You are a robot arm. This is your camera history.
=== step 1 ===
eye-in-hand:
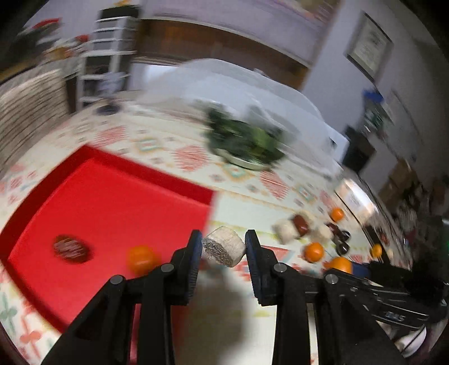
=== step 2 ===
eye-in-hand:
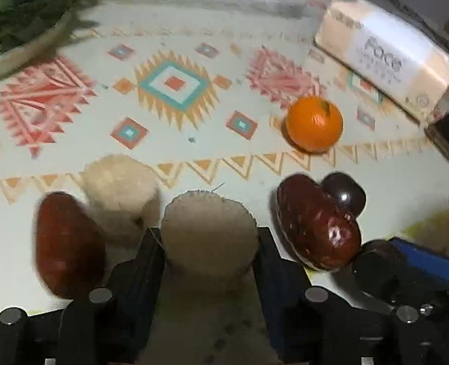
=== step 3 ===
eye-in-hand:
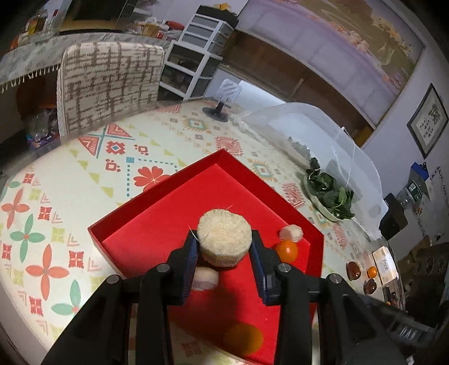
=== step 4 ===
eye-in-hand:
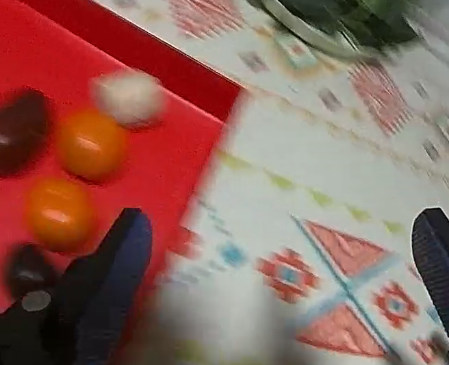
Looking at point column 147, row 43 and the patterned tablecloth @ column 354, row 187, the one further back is the patterned tablecloth @ column 354, row 187.
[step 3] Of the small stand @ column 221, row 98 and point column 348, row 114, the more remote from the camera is point column 348, row 114.
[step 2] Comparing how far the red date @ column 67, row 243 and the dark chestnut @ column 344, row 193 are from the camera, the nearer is the red date.
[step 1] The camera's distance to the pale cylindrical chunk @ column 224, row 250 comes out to 4 inches.
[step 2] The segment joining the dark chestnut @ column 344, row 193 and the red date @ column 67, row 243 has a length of 5 inches.
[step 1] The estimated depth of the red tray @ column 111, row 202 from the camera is 8 inches.
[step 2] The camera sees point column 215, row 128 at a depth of 7 inches.
